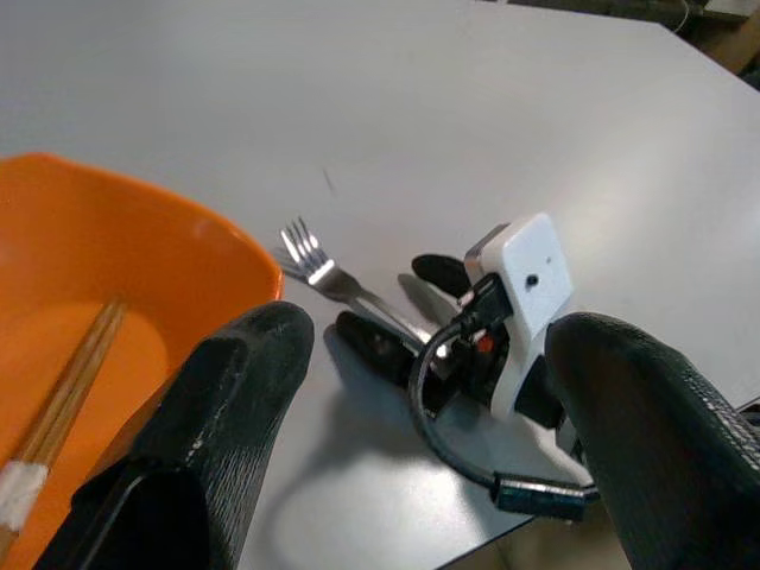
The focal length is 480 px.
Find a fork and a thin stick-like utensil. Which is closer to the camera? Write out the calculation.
Fork: at (336, 284), depth: about 31.4 cm
Thin stick-like utensil: at (25, 474), depth: about 20.0 cm
Depths: 20.0 < 31.4
Closer: thin stick-like utensil
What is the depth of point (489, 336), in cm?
24.0
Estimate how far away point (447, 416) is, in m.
0.273
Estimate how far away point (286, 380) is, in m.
0.091
